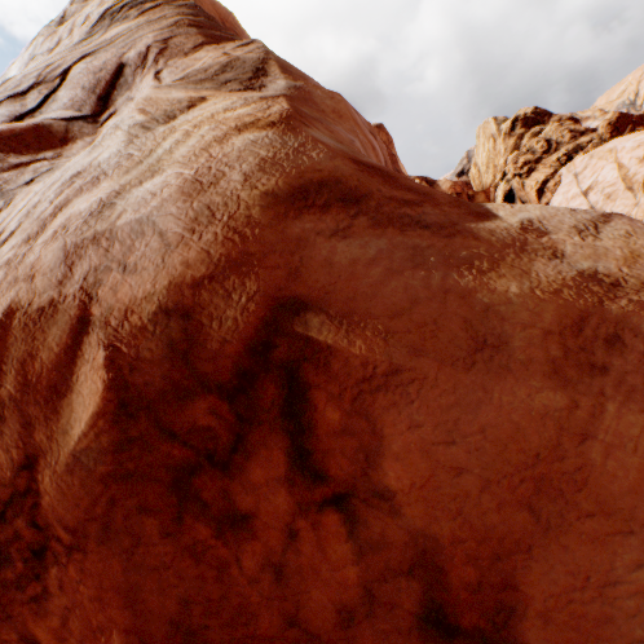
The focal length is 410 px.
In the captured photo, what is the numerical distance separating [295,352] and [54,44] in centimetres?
1665

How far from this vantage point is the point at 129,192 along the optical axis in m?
4.45

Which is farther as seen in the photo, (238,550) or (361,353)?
(238,550)

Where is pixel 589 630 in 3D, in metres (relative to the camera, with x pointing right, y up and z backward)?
(1.88, -2.19, -3.01)

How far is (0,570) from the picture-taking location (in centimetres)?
440

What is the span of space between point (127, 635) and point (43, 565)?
1253mm

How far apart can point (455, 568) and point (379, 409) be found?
1341 mm

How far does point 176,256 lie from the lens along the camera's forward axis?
11.9 feet

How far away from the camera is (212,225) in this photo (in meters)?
3.70

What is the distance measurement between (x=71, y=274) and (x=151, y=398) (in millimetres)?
1760

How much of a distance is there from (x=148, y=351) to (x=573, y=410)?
11.1 ft

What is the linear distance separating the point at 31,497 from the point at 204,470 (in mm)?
2429

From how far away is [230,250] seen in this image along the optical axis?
3.56 m

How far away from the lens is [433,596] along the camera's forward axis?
321 cm

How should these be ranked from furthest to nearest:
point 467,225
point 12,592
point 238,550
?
point 12,592 > point 467,225 > point 238,550

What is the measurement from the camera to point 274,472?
10.9 ft

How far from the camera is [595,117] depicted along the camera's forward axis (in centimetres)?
7599

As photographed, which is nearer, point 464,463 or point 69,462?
point 464,463

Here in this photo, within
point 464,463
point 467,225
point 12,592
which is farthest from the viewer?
point 12,592

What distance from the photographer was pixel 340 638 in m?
3.29

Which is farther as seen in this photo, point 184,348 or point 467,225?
point 467,225

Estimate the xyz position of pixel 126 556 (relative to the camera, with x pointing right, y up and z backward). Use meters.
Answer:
(-1.90, -2.27, -3.81)

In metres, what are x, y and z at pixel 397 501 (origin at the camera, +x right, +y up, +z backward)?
(0.57, -1.37, -3.17)
